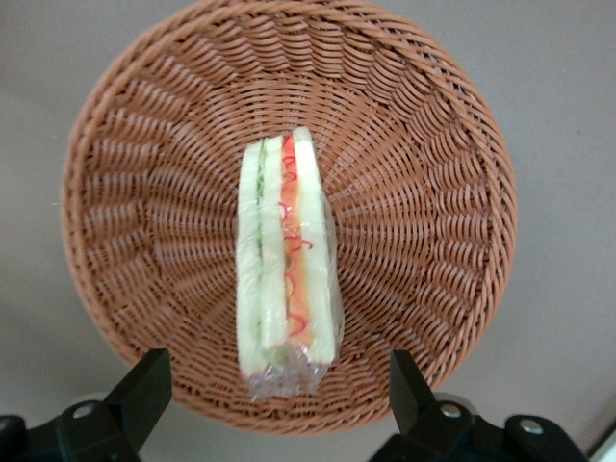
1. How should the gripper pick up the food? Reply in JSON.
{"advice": "Grip it gently across its narrow width, as it is soft and easily squashed"}
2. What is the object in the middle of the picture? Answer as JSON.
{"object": "sandwich"}
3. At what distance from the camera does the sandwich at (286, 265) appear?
18.9 centimeters.
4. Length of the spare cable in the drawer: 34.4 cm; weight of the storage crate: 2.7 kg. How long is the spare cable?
The spare cable is 34.4 cm long.
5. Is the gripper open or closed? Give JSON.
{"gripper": "open"}
